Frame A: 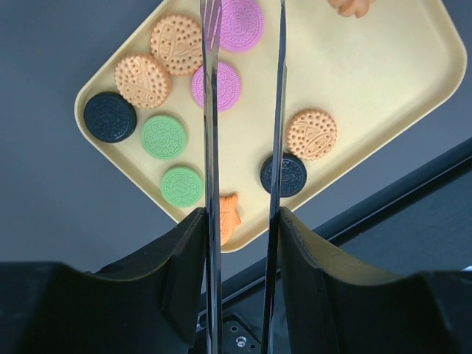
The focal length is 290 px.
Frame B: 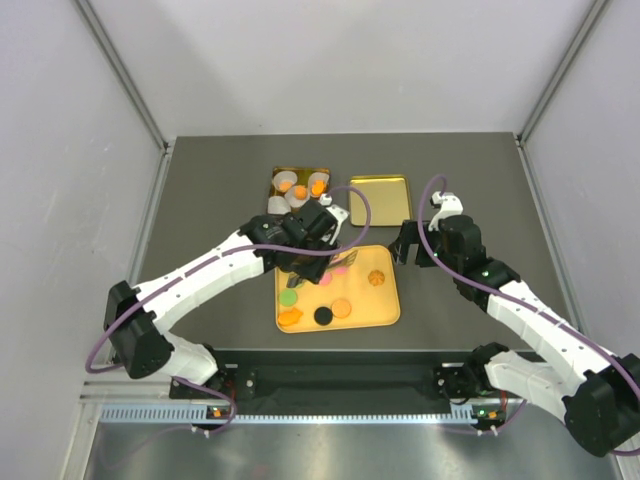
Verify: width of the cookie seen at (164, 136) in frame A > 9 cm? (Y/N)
N
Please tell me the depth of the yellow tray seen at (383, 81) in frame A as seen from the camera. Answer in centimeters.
26.4 cm
